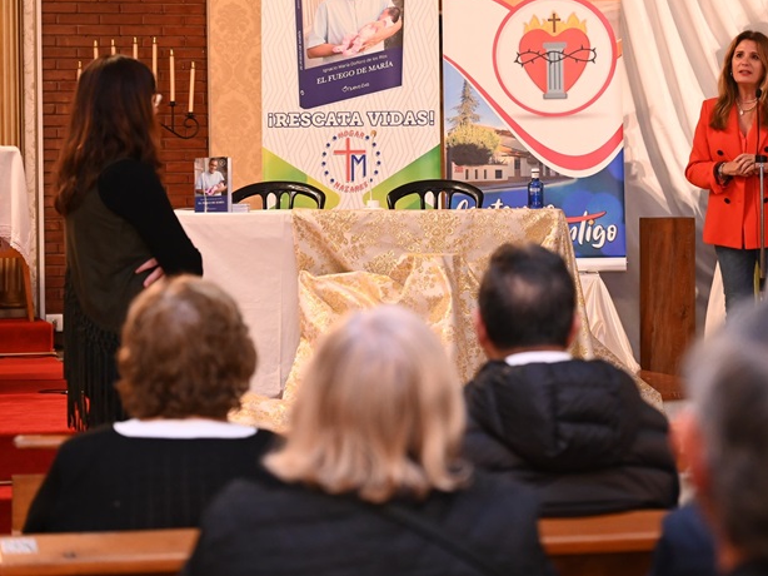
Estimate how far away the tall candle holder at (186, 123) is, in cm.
878.1
